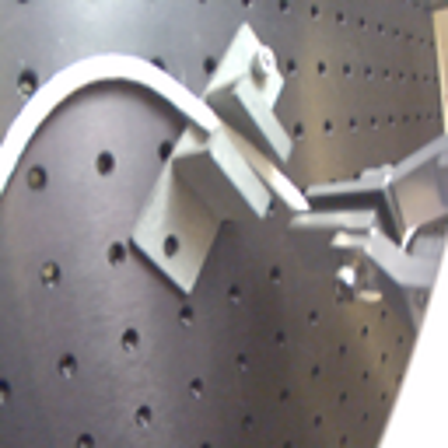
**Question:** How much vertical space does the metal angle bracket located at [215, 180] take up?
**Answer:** 0.028 m

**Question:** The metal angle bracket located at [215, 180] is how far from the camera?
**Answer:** 0.129 m

